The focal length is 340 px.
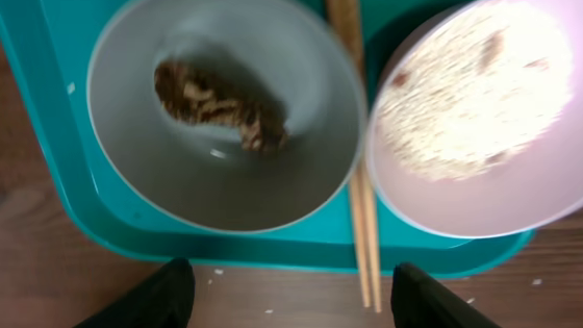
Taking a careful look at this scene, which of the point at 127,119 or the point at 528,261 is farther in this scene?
the point at 528,261

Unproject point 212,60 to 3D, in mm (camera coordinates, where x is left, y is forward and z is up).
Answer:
(40, 170, 52)

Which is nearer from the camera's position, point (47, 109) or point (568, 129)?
point (568, 129)

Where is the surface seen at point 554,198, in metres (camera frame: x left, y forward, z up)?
(-0.134, 0.169, -0.017)

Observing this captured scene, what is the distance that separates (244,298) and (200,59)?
0.671ft

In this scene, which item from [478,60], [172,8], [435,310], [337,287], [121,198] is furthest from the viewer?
[337,287]

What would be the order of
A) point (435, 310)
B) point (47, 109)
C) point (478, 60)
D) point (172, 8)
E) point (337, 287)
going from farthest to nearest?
point (337, 287) → point (47, 109) → point (478, 60) → point (172, 8) → point (435, 310)

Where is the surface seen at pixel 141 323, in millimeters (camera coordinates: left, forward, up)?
(29, 65, -30)

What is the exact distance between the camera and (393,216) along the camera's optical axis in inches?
9.05

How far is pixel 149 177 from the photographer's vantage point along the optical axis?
17.3 cm

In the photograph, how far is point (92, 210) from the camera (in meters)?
0.231

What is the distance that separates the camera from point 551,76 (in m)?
0.164

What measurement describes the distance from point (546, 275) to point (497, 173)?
12.7cm

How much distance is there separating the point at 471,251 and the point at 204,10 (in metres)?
0.227

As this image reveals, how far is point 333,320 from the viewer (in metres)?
0.299

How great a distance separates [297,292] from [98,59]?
0.733 feet

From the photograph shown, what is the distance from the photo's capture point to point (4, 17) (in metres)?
0.161

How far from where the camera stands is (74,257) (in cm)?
27.3

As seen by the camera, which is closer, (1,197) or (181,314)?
(181,314)

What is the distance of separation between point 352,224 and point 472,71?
12.1cm

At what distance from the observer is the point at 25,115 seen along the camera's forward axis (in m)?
0.207

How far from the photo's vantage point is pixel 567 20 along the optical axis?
0.469 feet

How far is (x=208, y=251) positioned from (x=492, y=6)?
220 millimetres
